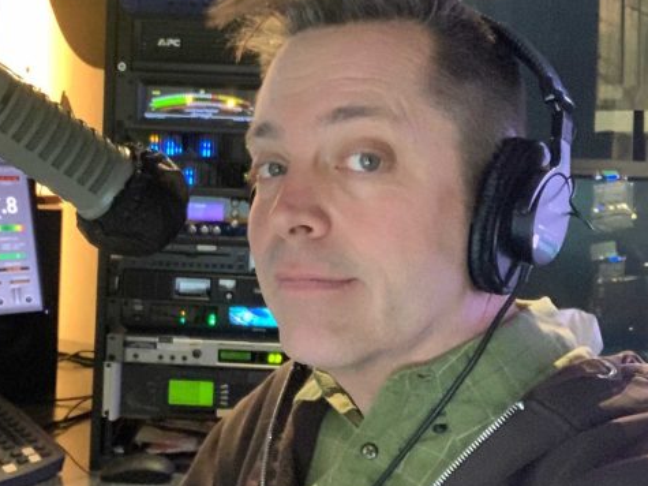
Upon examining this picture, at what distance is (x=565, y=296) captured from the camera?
2.20 m

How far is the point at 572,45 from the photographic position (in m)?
2.14

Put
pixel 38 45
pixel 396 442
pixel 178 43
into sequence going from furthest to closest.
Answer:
pixel 38 45, pixel 178 43, pixel 396 442

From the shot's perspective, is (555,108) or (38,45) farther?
(38,45)

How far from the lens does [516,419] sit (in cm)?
71

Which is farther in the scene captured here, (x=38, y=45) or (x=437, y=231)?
(x=38, y=45)

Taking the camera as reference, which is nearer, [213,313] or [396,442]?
[396,442]

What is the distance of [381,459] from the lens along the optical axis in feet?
2.63

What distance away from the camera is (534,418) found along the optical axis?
0.70 meters

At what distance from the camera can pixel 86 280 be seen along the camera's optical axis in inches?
82.6

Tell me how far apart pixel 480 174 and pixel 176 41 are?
78 cm

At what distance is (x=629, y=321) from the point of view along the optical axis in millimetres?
2180

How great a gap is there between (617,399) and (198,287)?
2.96 ft

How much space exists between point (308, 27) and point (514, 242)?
0.28 m

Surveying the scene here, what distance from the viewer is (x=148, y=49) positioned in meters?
1.47

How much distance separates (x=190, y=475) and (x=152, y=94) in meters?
0.66

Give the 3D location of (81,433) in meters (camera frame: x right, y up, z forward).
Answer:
(-0.40, -0.32, 1.64)

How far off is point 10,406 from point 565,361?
0.97 meters

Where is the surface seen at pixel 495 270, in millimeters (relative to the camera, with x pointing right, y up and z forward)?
(134, -22, 767)

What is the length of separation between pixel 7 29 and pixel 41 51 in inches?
3.4

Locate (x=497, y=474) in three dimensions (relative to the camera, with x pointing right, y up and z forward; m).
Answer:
(0.12, -0.16, 0.69)

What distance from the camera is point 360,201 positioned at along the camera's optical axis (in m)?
0.79

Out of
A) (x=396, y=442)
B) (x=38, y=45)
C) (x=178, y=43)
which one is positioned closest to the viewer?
(x=396, y=442)
